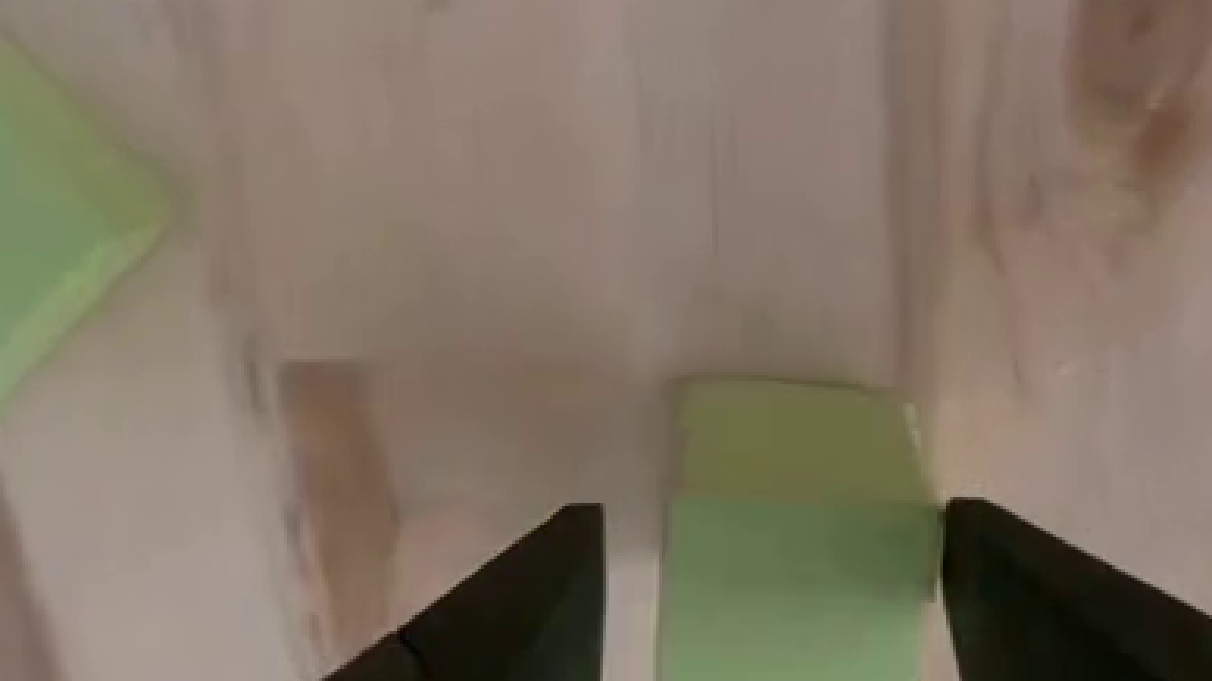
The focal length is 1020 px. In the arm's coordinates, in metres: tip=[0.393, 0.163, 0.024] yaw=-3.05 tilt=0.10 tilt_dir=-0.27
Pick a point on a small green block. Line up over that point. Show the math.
Small green block: at (788, 557)
Spot straight below the gripper: (790, 540)
Error right in the image ≈ 0.000 m
Error up in the image ≈ 0.000 m
Image right, in the arm's axes = (cos(yaw), sin(yaw)) = (cos(-3.05), sin(-3.05)) = (-0.996, -0.091)
Image up, in the arm's axes = (-sin(yaw), cos(yaw)) = (0.091, -0.996)
Move = error right × image right + error up × image up = 0.000 × (-0.996, -0.091) + 0.000 × (0.091, -0.996) = (0.000, 0.000) m
New position = tip + move = (0.393, 0.163) + (0.000, 0.000) = (0.393, 0.163) m
Length of the move = √(0.000² + 0.000²) = 0.000 m
Lined up before the move (within 0.02 m)? 0.000 < 0.02, so yes
